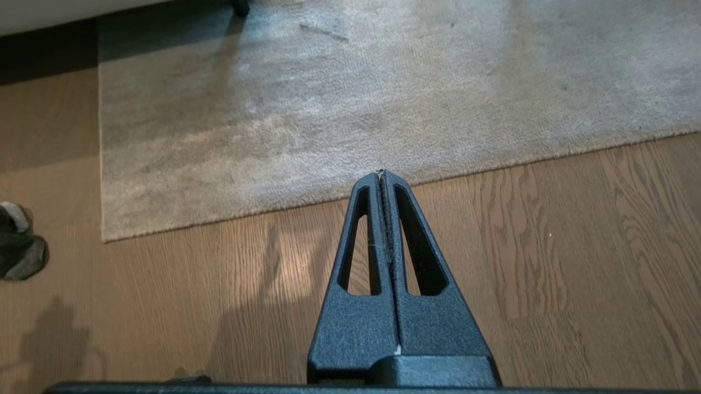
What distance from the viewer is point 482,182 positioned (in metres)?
0.666

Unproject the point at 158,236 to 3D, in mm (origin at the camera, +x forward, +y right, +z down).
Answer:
(703, -385, 69)

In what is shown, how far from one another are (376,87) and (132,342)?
68.4cm

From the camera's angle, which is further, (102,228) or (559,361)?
(102,228)

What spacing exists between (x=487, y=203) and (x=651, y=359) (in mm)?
368

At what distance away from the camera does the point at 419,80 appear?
2.338 feet

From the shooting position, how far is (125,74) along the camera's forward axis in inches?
30.33

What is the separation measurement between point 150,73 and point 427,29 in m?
0.603

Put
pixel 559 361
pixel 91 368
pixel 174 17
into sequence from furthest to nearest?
pixel 174 17 → pixel 91 368 → pixel 559 361

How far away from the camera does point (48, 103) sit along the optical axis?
78.1cm

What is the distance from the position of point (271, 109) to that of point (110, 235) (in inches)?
16.23

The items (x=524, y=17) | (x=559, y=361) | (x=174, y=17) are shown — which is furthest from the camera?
(x=174, y=17)

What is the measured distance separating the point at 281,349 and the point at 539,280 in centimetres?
47.8

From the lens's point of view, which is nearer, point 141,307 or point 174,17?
point 141,307

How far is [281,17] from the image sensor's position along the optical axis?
0.768 meters

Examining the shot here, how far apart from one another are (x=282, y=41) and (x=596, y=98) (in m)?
0.647

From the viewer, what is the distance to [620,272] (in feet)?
2.041

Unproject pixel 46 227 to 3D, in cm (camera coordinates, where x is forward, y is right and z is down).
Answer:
(72.6, -63.1, 5.3)

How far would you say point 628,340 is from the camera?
1.960 feet

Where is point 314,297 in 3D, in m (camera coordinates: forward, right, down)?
(0.653, -0.068, 0.178)

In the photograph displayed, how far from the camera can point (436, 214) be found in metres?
0.661

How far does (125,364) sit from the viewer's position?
66.0 cm

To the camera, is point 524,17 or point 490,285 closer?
point 490,285
